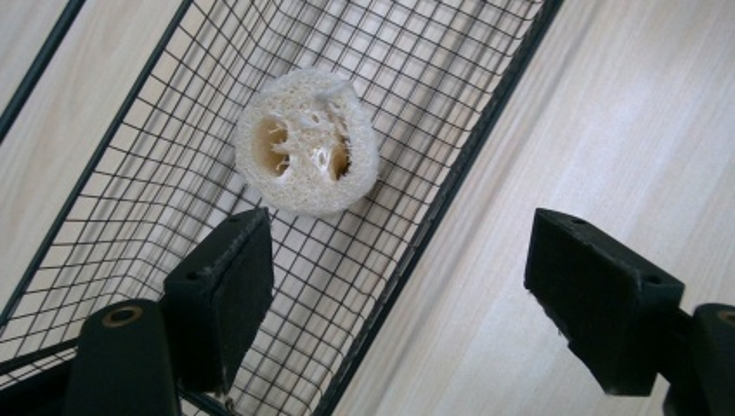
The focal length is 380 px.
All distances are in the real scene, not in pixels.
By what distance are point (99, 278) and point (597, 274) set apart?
0.28 m

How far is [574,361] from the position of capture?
0.22 metres

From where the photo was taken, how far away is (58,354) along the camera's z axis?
23.1 centimetres

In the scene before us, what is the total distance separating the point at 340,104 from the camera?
14.9 centimetres

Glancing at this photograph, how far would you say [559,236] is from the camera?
0.288 ft

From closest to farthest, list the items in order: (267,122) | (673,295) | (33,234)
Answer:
(673,295) → (267,122) → (33,234)

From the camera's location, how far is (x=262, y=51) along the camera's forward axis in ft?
0.79

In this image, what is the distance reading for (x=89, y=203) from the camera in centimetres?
24.7

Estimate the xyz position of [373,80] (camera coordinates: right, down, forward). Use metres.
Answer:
(0.004, -0.080, 0.236)

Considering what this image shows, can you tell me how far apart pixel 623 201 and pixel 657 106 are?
0.203 feet

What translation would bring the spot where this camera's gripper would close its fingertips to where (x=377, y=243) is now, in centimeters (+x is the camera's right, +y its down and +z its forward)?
(-0.4, 1.4, 11.9)

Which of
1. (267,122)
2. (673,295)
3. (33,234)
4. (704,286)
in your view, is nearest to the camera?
(673,295)

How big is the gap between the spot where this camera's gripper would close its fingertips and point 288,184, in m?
0.07

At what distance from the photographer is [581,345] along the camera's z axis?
0.262 ft

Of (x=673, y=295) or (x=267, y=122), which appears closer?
(x=673, y=295)

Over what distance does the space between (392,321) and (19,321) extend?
0.24 meters

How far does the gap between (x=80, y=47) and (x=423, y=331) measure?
0.29 metres

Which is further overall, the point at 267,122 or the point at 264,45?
the point at 264,45

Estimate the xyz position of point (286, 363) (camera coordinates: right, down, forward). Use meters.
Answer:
(-0.050, 0.096, 0.233)

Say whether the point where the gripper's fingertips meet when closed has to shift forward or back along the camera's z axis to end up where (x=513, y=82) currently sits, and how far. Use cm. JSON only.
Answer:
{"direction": "forward", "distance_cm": 3.9}

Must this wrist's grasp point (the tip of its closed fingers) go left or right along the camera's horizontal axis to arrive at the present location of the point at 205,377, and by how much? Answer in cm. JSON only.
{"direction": "left", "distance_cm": 4.0}

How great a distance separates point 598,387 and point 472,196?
0.444 ft

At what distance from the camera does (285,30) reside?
0.791ft

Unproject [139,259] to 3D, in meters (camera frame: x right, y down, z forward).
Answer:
(-0.147, 0.033, 0.240)

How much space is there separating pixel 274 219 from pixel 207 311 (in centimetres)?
17.5

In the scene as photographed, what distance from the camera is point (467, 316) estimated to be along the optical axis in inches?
8.95
